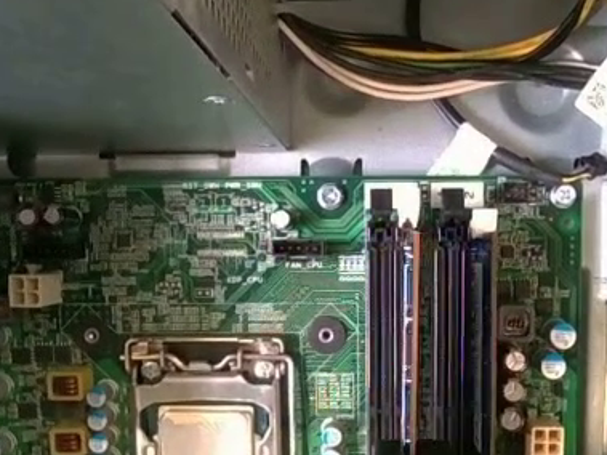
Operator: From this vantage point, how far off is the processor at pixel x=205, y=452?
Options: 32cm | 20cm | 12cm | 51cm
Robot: 20cm
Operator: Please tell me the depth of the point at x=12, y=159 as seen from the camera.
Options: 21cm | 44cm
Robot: 21cm
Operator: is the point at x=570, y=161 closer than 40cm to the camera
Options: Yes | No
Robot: Yes
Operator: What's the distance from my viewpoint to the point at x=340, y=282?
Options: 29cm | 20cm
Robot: 20cm
